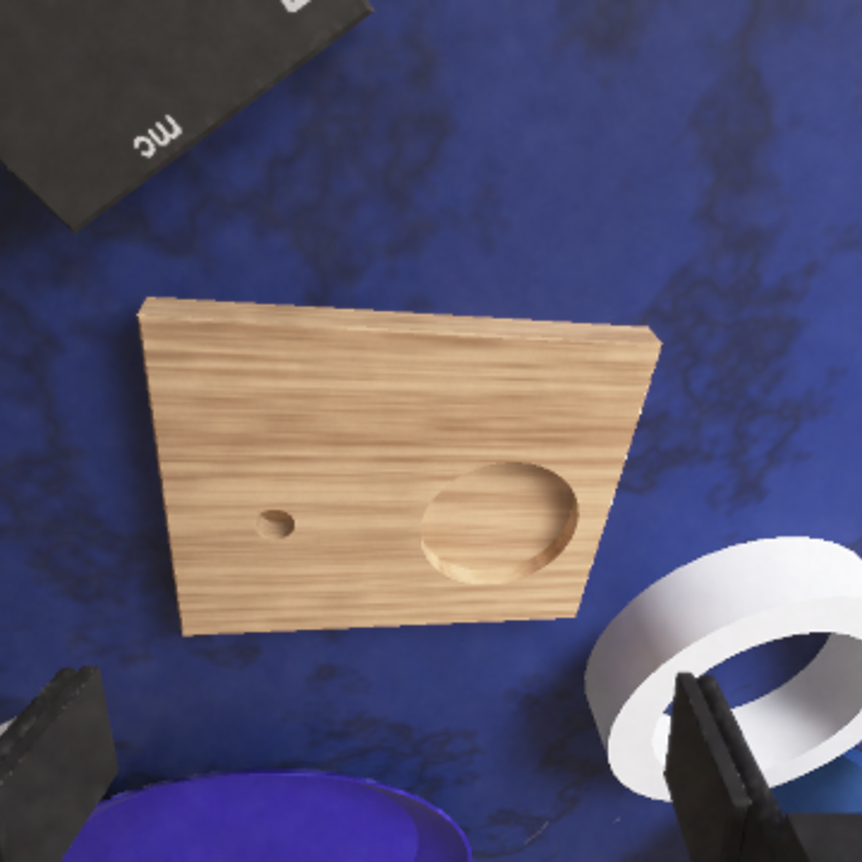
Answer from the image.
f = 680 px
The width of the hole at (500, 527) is 4.1cm.
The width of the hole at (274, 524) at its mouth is 0.9cm.
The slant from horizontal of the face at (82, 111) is 0 degrees.
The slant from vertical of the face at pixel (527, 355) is 90 degrees.
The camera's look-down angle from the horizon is 55 degrees.
